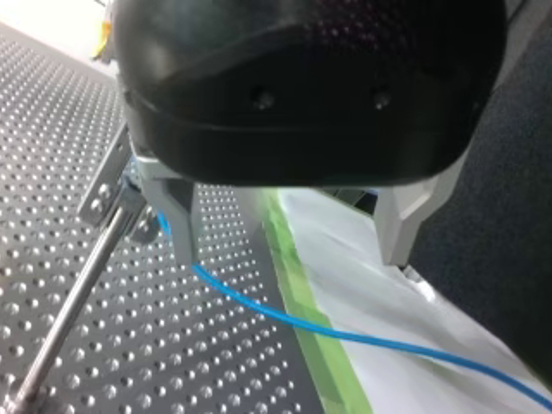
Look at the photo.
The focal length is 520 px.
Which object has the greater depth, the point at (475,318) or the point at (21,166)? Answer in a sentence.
The point at (475,318) is more distant.
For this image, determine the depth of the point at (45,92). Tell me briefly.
Maybe 59.2cm.
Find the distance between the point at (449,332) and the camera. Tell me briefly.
About 71.6cm.
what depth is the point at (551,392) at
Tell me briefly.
68.2cm from the camera.
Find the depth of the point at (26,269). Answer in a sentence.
Its depth is about 32.1cm.
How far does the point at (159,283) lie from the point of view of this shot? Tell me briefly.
Roughly 38.4cm.
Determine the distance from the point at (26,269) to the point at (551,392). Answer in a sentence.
I get 65.3cm.
